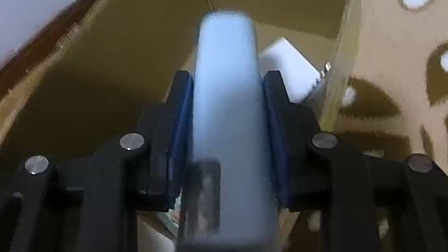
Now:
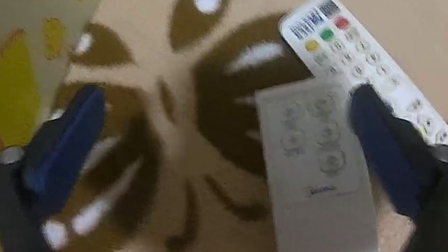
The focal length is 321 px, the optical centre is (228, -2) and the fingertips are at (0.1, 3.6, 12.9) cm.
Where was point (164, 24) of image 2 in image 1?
[421, 81]
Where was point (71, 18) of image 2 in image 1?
[344, 73]
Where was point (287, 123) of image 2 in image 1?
out of view
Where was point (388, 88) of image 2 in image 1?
out of view
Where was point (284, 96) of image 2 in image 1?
out of view
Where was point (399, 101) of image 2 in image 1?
out of view
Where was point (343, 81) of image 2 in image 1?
out of view
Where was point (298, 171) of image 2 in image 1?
out of view
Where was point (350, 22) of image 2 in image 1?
out of view
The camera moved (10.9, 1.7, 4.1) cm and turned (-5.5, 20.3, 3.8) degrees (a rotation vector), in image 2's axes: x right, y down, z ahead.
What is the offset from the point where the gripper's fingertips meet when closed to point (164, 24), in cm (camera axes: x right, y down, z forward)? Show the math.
Same point in image 1: (421, 81)
Lens distortion: too large to triangulate
Depth by eye ~ 20.6 cm
Right of the camera = (x - centre x) * depth / focal length = (164 - 228) * 20.6 / 321 = -4.1 cm
Down from the camera = (y - centre y) * depth / focal length = (24 - (-2)) * 20.6 / 321 = 1.7 cm
From the fingertips = (right, down, depth) - fingertips = (-4.1, 1.7, 20.6) - (0.1, 3.6, 12.9) = (-4.2, -1.9, 7.7) cm
Between the fingers? no
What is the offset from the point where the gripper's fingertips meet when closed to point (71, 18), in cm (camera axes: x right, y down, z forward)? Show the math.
Same point in image 1: (344, 73)
Lens distortion: too large to triangulate
Depth by eye ~ 18.8 cm
Right of the camera ~ -10.0 cm
Down from the camera ~ 1.3 cm
From the fingertips = (right, down, depth) - fingertips = (-10.0, 1.3, 18.8) - (0.1, 3.6, 12.9) = (-10.1, -2.3, 5.9) cm
Between the fingers? no
